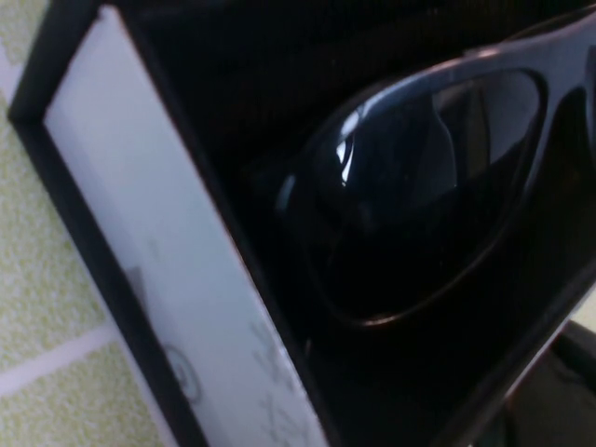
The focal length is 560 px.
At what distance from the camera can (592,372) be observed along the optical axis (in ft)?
0.274

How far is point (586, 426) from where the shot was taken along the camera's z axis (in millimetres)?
65

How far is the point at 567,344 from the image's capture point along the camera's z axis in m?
0.092

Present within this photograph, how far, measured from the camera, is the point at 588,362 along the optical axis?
8.6 centimetres
